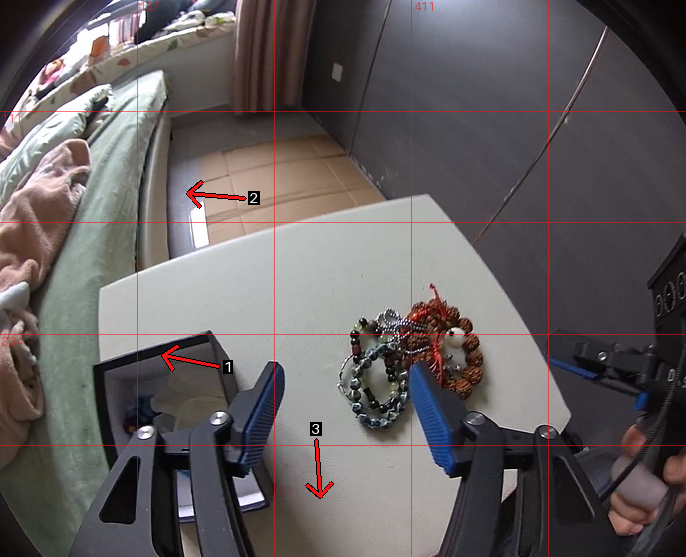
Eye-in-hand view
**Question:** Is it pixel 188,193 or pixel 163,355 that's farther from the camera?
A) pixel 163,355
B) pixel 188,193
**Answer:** B) pixel 188,193

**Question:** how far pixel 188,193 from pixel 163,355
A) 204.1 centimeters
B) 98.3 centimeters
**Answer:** B) 98.3 centimeters

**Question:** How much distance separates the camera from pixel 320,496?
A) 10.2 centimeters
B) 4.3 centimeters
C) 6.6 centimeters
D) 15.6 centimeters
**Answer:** D) 15.6 centimeters

